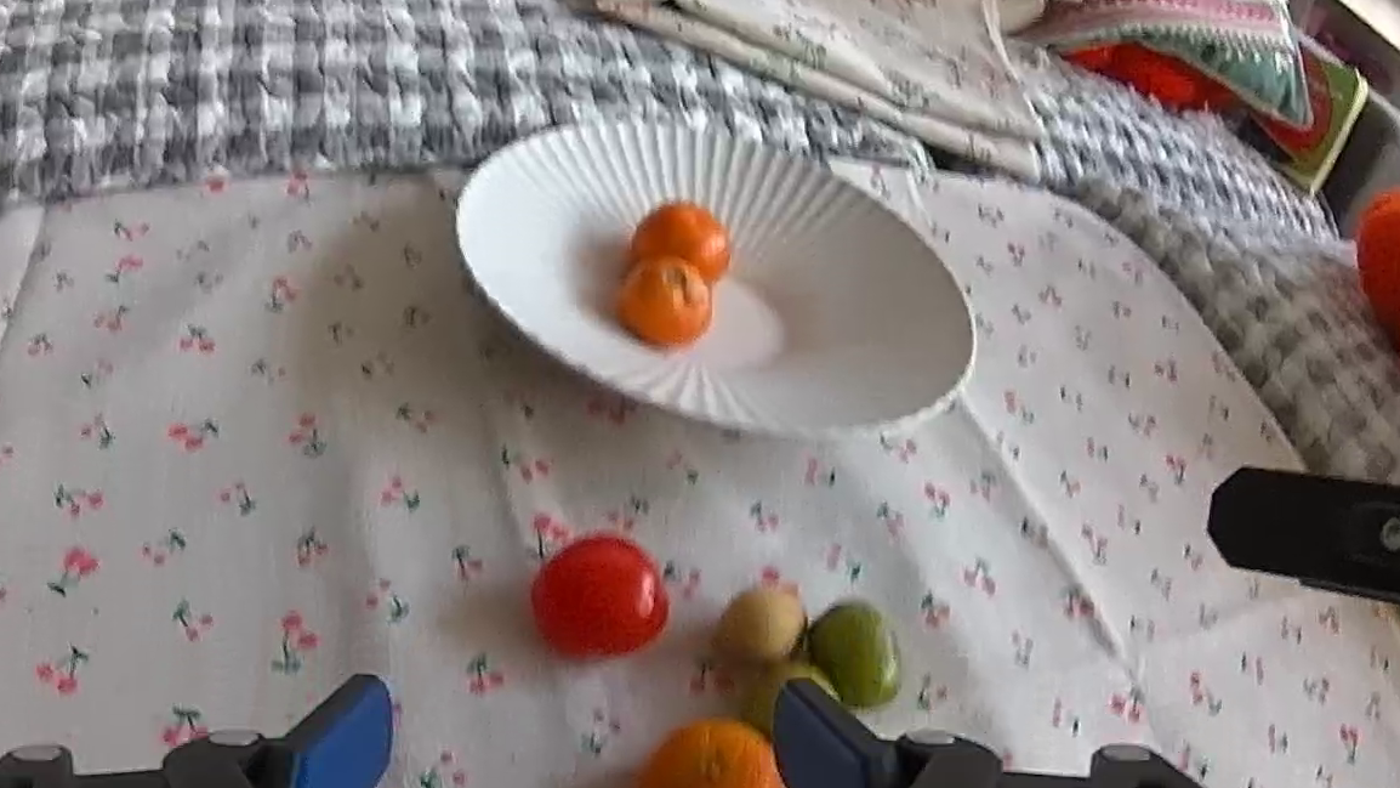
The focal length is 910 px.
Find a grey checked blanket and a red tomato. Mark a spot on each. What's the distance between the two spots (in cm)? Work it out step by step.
Grey checked blanket: at (134, 29), depth ≈ 37.9 cm
Red tomato: at (598, 599), depth ≈ 25.3 cm
Difference across the image ≈ 35.2 cm
Depth difference = 37.9 − 25.3 = 12.6 cm
Straight-line distance = √(difference across the image² + depth difference²) = √(35.2² + 12.6²) = 37.4 cm
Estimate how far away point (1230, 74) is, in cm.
61.5
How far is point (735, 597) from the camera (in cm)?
27.0
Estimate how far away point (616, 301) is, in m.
0.368
